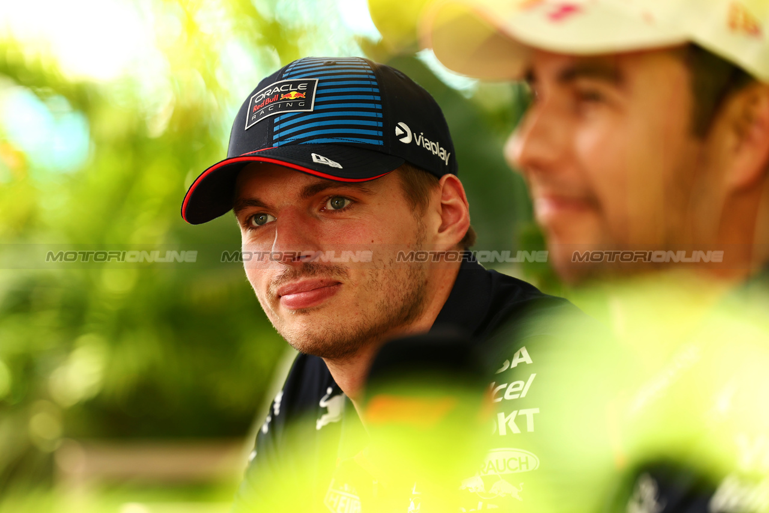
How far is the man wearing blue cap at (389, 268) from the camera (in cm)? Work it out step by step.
Endpoints: (352, 57), (352, 512)
True span ≈ 31.0 cm
Apparent span = 512 − 57 = 455 px
Focal length ≈ 2470 px
Distance = focal length × true span ÷ apparent span = 2470 × 31.0 ÷ 455 = 168.3 cm
